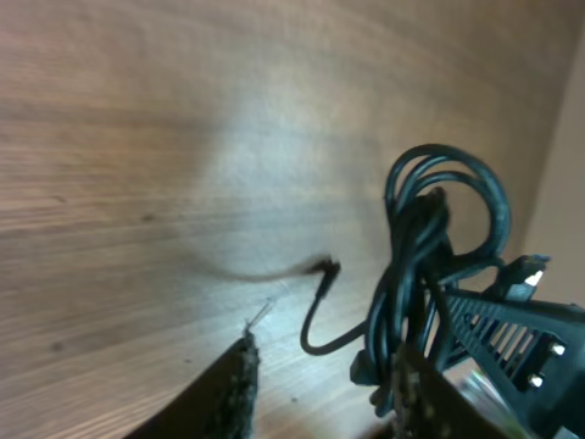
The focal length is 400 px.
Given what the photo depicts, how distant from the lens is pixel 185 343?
0.284 meters

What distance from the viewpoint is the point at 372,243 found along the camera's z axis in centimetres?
40.4

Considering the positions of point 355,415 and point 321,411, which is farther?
point 355,415

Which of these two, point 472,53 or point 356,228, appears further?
point 472,53

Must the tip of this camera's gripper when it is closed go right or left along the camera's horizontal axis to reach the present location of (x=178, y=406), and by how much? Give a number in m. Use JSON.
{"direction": "left", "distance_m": 0.026}

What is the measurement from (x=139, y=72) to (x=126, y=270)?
111 millimetres

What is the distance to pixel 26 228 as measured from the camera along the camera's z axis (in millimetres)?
203

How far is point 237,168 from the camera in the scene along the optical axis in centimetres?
27.2

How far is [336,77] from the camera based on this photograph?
30.8 centimetres

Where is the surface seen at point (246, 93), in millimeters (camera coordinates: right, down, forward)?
(-29, -82, 261)

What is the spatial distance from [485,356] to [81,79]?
0.253 metres

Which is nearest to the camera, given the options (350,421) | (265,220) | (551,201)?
(265,220)

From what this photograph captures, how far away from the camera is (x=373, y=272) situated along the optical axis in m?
0.421

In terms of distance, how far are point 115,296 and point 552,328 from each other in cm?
24.4

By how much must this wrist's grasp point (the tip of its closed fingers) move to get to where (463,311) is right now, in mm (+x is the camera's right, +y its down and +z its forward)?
(90, 19, 124)

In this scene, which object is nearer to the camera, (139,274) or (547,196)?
(139,274)

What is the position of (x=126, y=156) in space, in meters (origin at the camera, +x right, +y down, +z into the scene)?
(-0.089, -0.034, 0.223)

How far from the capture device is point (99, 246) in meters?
0.228

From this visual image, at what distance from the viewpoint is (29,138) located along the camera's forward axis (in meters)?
0.194

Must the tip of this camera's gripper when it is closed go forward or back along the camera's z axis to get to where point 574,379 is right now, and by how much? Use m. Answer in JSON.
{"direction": "forward", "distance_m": 0.095}

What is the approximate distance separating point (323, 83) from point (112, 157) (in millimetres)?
160

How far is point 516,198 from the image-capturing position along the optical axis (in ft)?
2.174

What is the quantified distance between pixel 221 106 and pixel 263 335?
0.618ft

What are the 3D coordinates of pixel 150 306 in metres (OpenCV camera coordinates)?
(-0.089, 0.055, 0.258)

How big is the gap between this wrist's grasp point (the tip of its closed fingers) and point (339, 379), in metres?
0.371

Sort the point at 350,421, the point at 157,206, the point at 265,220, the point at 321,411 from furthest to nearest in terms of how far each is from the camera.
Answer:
the point at 350,421 → the point at 321,411 → the point at 265,220 → the point at 157,206

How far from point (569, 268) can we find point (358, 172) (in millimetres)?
627
